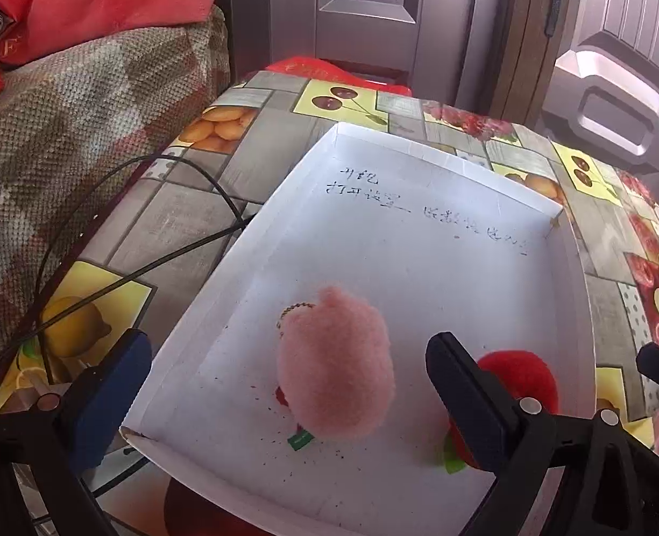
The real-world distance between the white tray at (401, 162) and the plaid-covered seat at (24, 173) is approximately 38 cm.
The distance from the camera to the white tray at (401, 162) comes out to 31 cm.
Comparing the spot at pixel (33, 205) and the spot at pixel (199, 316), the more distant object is the spot at pixel (33, 205).
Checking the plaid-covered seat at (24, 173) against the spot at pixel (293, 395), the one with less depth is the spot at pixel (293, 395).
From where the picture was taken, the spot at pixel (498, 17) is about 44 cm away.
